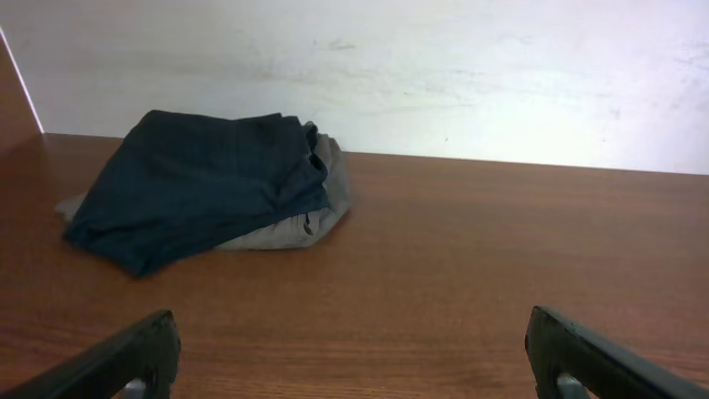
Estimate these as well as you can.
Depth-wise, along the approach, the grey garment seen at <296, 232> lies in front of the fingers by 0.246 metres.
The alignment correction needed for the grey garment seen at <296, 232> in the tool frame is 0.060 metres to the left and 0.119 metres down.
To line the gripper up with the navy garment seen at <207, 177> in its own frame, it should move 0.164 metres to the left and 0.081 metres down.
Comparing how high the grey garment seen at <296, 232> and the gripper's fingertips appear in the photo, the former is higher.
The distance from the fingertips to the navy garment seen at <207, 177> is 0.349 metres.
